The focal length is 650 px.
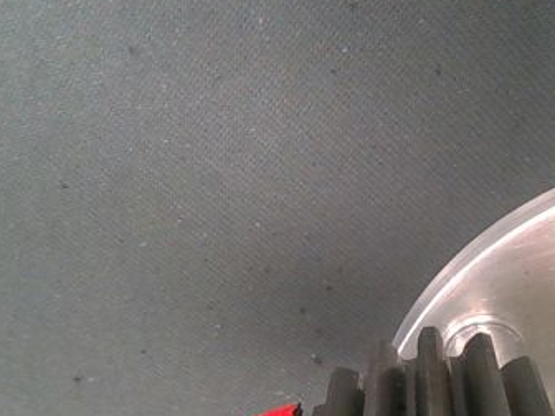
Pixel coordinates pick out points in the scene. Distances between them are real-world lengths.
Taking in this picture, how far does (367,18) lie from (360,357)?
0.072 m

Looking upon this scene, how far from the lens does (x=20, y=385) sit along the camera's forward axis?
161mm

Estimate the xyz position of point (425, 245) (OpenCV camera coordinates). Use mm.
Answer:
(30, 7, 129)

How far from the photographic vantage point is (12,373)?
0.160 m

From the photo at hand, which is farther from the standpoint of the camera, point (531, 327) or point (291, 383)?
point (291, 383)

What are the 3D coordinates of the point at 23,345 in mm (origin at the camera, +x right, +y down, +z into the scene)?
(-58, 32, 156)

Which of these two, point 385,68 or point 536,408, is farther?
point 385,68

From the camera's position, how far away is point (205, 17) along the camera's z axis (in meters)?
0.121

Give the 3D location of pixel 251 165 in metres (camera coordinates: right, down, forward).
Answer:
(-0.005, -0.008, 0.130)

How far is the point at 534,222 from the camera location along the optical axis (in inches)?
4.70

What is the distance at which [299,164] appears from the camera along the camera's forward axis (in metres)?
0.128

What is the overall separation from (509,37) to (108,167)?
3.16 inches

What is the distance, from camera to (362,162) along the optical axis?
0.412 feet

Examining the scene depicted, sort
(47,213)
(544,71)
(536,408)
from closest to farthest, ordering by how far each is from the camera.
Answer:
(536,408)
(544,71)
(47,213)

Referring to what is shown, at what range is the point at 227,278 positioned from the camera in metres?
0.140

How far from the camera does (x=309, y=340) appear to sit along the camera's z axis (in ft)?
0.469

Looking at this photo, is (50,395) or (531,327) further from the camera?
(50,395)

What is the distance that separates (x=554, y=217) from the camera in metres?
0.118

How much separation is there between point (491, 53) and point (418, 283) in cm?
4.8

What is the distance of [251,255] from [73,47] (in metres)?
0.051

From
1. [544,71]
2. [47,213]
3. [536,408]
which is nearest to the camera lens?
[536,408]

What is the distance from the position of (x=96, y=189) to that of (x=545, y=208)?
8.9cm

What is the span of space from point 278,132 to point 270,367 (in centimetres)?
5.5
